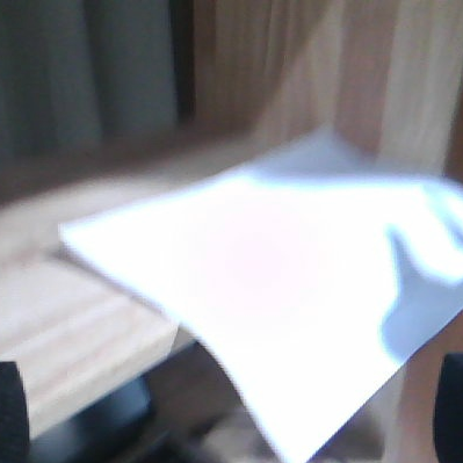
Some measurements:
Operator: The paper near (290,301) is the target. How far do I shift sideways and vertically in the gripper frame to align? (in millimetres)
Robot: 43 right; 88 down
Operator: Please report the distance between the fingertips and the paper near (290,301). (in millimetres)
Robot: 242
